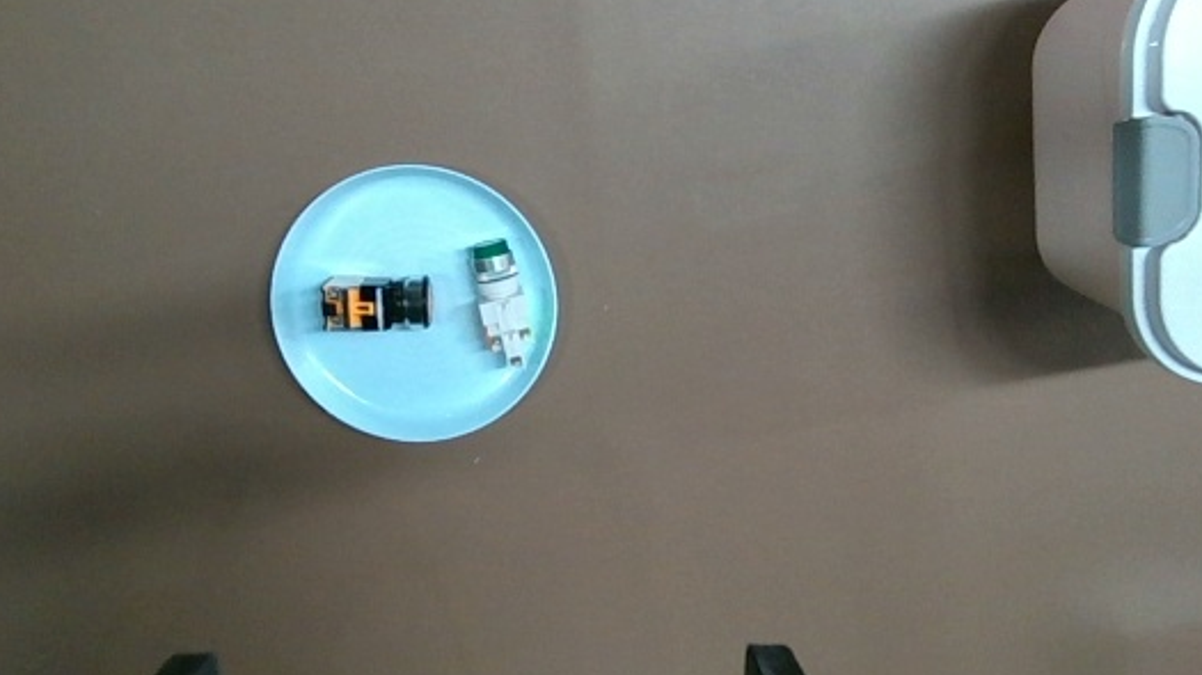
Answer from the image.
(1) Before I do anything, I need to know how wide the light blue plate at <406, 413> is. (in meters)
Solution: 0.188m
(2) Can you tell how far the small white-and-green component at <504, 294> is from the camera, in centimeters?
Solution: 56.1cm
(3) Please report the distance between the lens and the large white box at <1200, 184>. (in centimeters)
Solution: 43.5cm
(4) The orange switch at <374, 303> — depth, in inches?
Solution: 22.0in
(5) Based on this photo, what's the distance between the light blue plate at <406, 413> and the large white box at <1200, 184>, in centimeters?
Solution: 47.1cm
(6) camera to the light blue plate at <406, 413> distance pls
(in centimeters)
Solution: 60.6cm
